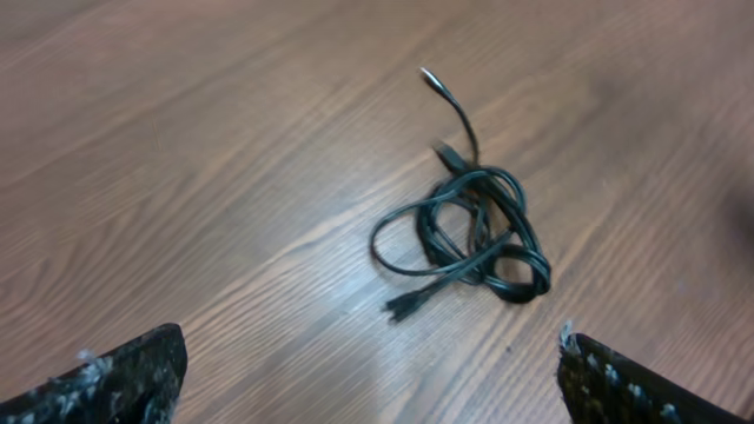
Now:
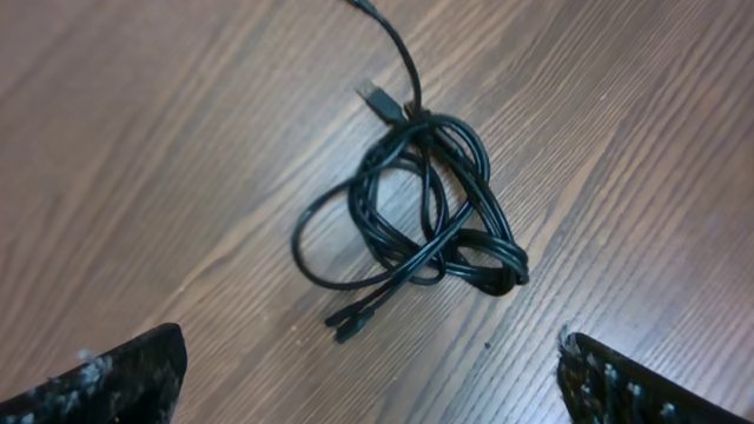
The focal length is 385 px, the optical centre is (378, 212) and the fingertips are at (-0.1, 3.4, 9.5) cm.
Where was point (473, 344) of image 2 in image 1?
[497, 346]
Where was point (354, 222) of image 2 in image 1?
[417, 234]
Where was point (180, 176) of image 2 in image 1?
[290, 177]
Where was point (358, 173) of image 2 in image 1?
[425, 199]
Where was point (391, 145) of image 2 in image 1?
[454, 183]
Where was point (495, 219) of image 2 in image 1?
[530, 240]
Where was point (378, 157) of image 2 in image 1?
[442, 190]
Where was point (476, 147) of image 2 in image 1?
[519, 192]
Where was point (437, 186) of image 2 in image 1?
[485, 217]
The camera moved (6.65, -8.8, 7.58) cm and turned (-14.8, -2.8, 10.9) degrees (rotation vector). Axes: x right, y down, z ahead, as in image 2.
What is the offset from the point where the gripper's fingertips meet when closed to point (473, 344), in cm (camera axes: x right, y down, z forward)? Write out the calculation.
Same point in image 1: (497, 346)
Lens distortion: small
Without the rotation = (497, 346) rotated by (14.8, 2.8, -10.9) degrees = (525, 218)
Disparity in y = 218 − 344 = -126 px
Pixels from centre = 218 − 212 = 6 px
Depth = (focal length × move down − pixels from centre × move ahead) ÷ disparity = (385 × (-8.8) − 6 × 7.58) ÷ (-126) = (-3388 − 45.48) ÷ (-126) = -3433.48 ÷ (-126) = 27.2 cm
Right of the camera = (x − centre x) × depth ÷ focal length = (473 − 378) × 27.2 ÷ 385 = 6.7 cm
Down from the camera = (y − centre y) × depth ÷ focal length = (344 − 212) × 27.2 ÷ 385 = 9.3 cm
Offset = (right, down, depth) − fingertips = (6.7, 9.3, 27.2) − (-0.1, 3.4, 9.5) = (6.8, 5.9, 17.7) cm
Between the fingers? no
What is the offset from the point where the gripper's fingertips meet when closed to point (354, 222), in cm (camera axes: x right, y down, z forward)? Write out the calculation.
Same point in image 1: (417, 234)
Lens distortion: small
Without the rotation = (417, 234) rotated by (14.8, 2.8, -10.9) degrees = (431, 124)
Disparity in y = 124 − 222 = -98 px
Pixels from centre = 124 − 212 = -88 px
Depth = (focal length × move down − pixels from centre × move ahead) ÷ disparity = (385 × (-8.8) − (-88) × 7.58) ÷ (-98) = (-3388 − (-667.04)) ÷ (-98) = -2720.96 ÷ (-98) = 27.8 cm
Right of the camera = (x − centre x) × depth ÷ focal length = (354 − 378) × 27.8 ÷ 385 = -1.7 cm
Down from the camera = (y − centre y) × depth ÷ focal length = (222 − 212) × 27.8 ÷ 385 = 0.7 cm
Offset = (right, down, depth) − fingertips = (-1.7, 0.7, 27.8) − (-0.1, 3.4, 9.5) = (-1.6, -2.7, 18.3) cm
Between the fingers? no
